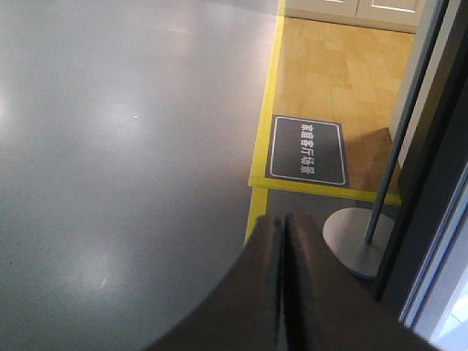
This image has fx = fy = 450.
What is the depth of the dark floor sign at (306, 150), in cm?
177.6
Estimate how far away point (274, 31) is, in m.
2.871
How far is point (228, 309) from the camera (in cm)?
7.4
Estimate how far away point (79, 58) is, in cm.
224.3
